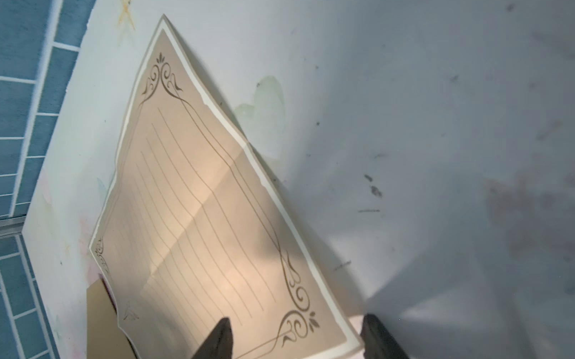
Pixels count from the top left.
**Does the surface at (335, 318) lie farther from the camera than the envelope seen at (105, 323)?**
No.

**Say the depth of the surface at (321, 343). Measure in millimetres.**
Approx. 105 mm.

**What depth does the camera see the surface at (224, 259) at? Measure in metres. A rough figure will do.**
Approx. 0.14 m.

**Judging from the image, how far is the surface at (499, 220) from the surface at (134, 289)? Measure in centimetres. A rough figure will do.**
Approx. 27 cm.

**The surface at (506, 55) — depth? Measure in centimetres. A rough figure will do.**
Approx. 6 cm.

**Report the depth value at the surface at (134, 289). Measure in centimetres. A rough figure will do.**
Approx. 22 cm.

